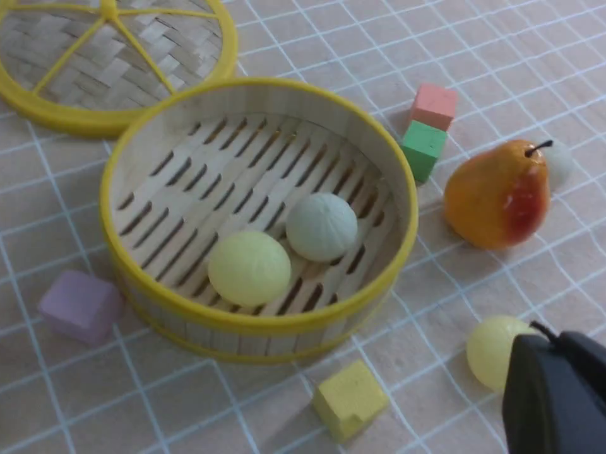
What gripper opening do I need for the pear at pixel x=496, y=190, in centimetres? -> About 8.0 cm
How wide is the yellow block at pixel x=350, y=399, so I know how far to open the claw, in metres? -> About 0.045 m
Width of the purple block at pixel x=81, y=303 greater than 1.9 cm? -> Yep
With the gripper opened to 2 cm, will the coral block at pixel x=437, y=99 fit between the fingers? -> Nope
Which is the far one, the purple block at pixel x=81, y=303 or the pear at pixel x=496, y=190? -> The pear
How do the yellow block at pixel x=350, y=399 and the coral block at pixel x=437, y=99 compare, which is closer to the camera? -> The yellow block
